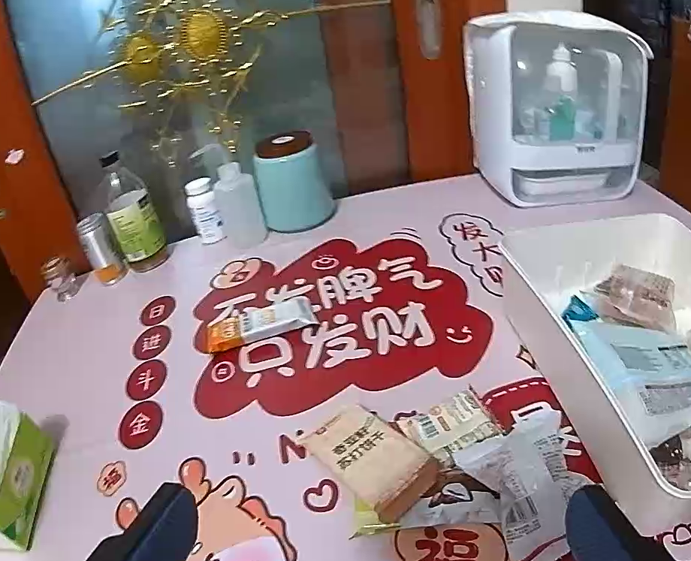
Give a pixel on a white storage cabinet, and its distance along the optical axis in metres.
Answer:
[559,106], 0.612 metres

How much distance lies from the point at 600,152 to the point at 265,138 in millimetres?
535

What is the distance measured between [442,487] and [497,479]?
4.2cm

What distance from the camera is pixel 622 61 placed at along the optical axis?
55.8 cm

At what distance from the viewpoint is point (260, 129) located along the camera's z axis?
0.745m

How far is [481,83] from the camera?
2.083 ft

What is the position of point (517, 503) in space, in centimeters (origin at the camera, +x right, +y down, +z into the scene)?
(11.5, 14.6, 26.6)

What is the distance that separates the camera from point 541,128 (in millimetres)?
622

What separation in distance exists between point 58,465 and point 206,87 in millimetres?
580

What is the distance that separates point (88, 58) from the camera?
604mm

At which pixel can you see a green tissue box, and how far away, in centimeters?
[9,478], 33.0 centimeters

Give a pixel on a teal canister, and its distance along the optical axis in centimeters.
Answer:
(293, 181), 66.6 centimeters

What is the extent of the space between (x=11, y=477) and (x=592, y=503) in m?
0.476

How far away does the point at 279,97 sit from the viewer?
72.5cm

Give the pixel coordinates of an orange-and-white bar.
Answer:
(258,327)

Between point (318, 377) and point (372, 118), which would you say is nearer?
point (318, 377)

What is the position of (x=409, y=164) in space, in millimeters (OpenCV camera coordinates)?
(113, -212, 819)

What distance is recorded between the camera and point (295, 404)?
1.404 feet

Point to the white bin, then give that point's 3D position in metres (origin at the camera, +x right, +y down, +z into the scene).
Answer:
[537,317], at (0.171, 0.029, 0.388)

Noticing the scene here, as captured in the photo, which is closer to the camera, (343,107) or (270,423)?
(270,423)

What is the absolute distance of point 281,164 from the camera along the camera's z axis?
2.134 feet

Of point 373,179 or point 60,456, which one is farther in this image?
point 373,179
